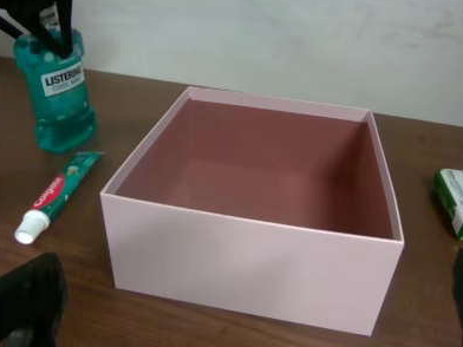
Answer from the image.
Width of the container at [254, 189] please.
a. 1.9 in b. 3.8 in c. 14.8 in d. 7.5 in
d
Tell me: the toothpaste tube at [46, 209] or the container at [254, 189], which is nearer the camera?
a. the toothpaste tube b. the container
a
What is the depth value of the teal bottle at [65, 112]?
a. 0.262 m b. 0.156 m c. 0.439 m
c
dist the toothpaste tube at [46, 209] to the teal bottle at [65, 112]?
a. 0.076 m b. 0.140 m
b
